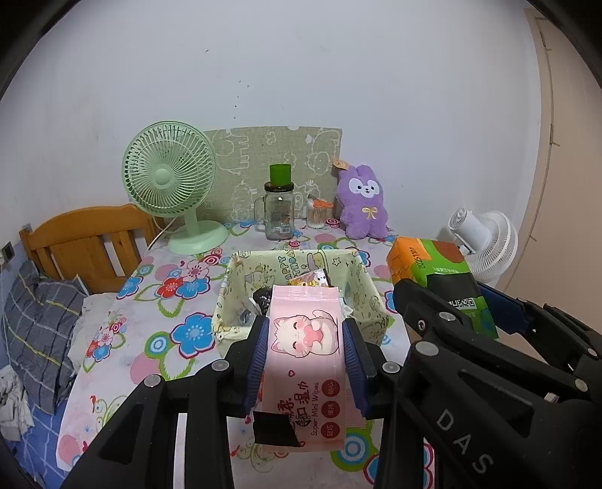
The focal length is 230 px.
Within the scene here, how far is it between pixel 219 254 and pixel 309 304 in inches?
17.97

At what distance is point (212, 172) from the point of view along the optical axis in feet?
1.41

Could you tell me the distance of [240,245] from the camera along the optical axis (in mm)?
568

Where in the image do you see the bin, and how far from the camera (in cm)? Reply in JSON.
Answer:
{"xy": [226, 297], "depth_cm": 27.6}

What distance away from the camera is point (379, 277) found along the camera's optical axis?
47.0cm

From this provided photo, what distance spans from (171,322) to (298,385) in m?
0.34

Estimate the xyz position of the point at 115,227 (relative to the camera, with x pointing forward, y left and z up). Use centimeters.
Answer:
(59.1, 64.2, 12.1)

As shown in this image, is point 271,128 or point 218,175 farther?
point 218,175

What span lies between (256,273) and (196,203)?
24.1 centimetres

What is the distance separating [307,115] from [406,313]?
63.0 centimetres

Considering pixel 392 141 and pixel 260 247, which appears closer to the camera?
pixel 260 247

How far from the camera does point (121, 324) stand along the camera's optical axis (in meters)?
0.32

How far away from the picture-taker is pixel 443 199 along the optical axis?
0.75 meters

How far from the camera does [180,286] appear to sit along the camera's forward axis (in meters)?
0.42

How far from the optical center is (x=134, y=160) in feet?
1.14

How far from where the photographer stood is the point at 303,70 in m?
0.47

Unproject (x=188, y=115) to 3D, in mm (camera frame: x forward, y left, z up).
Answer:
(496, 324, 414)

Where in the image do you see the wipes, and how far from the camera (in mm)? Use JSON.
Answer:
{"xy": [307, 339], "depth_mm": 113}

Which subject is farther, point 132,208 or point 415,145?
point 415,145
